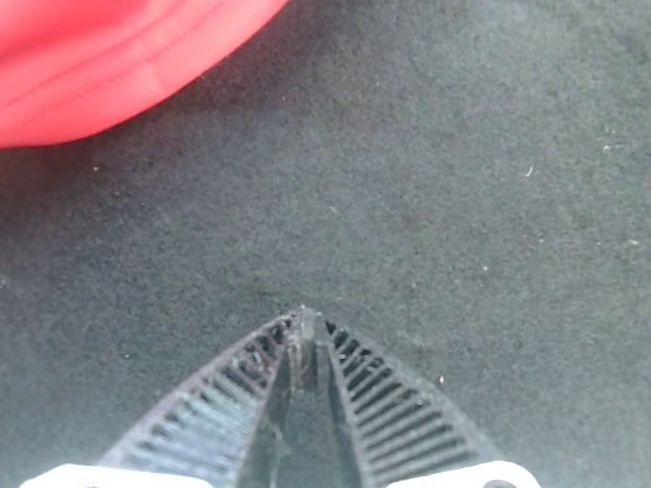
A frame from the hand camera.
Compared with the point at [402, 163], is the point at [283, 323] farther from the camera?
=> No
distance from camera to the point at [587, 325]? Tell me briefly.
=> That's 5.3 in.
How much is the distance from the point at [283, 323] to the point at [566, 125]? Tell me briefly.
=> I'd say 3.6 in.
